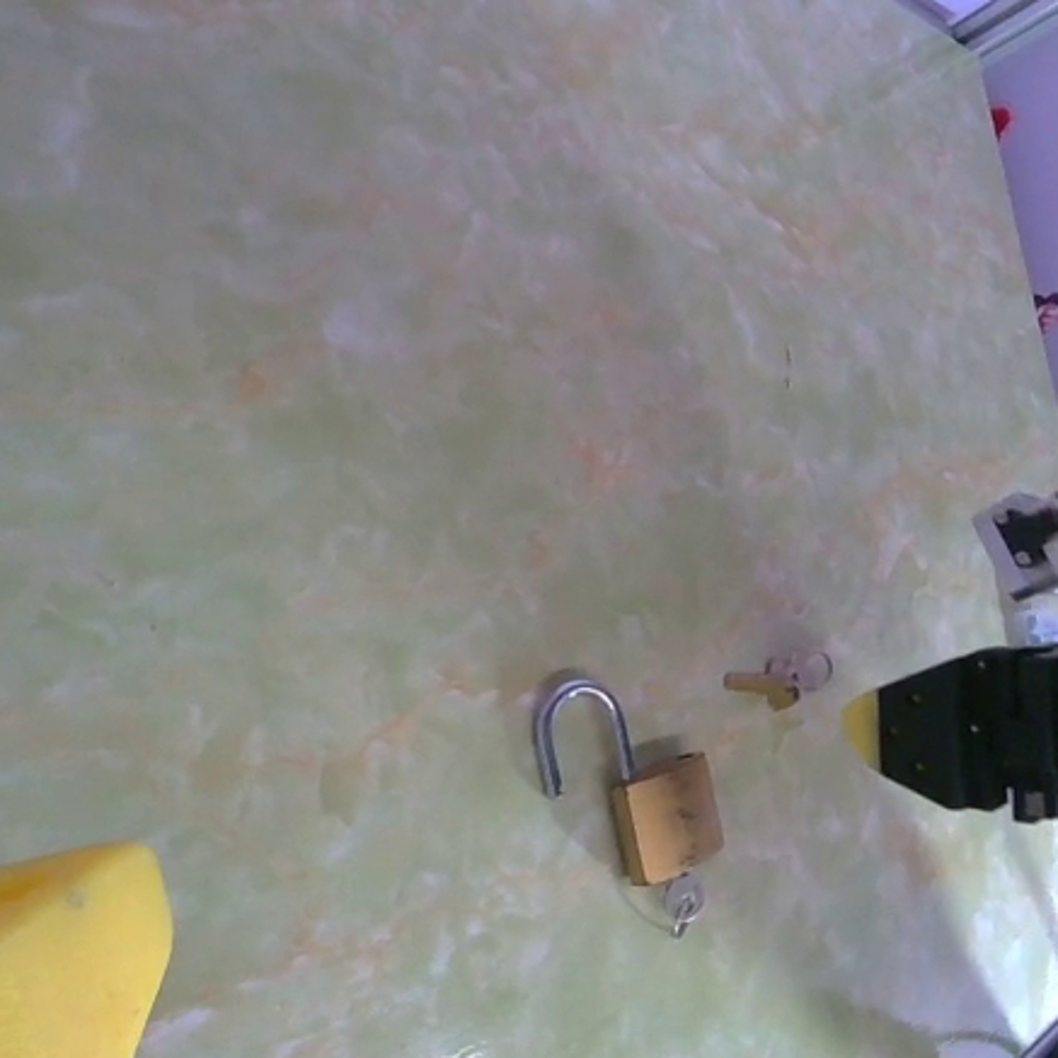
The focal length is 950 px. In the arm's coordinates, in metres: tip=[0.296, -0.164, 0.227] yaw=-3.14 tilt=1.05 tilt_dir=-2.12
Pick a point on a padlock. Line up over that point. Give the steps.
Padlock: pixel (664, 805)
Spot straight below the gripper: (75, 833)
Offset right in the picture ≈ 0.202 m
Offset up in the picture ≈ 0.016 m
Picture right, in the arm's axes = (cos(yaw), sin(yaw)) = (cos(-3.14), sin(-3.14)) = (-1.000, -0.002)
Picture up, in the arm's axes = (-sin(yaw), cos(yaw)) = (0.002, -1.000)
Move = offset right × picture right + offset up × picture up = 0.202 × (-1.000, -0.002) + 0.016 × (0.002, -1.000) = (-0.202, -0.016) m
Target = tip + move = (0.296, -0.164) + (-0.202, -0.016) = (0.094, -0.180) m
Length of the move = √((-0.202)² + (-0.016)²) = 0.203 m
Already lined up (within 0.02 m)? 0.203 ≥ 0.02, so no
